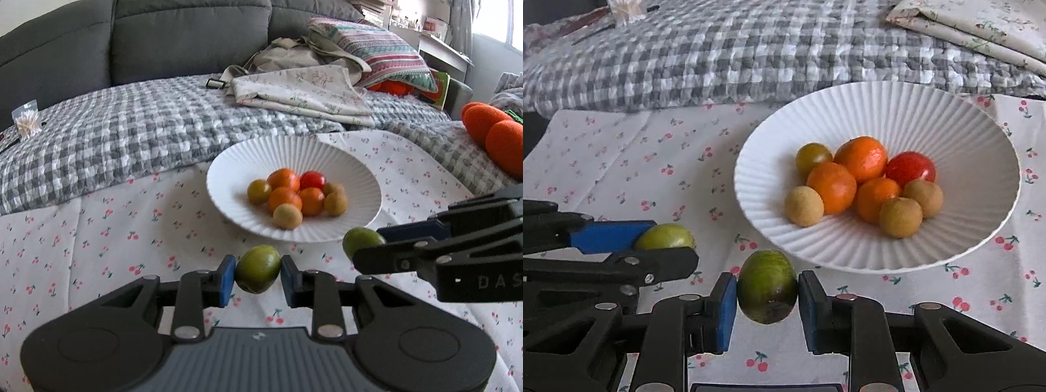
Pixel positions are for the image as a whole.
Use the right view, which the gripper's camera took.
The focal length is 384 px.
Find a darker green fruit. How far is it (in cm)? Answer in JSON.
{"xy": [767, 294], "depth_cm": 12.6}
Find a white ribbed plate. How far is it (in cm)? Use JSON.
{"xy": [962, 121], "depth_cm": 29.1}
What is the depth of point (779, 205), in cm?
27.1
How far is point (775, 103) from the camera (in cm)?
41.9
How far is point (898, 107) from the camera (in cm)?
32.8
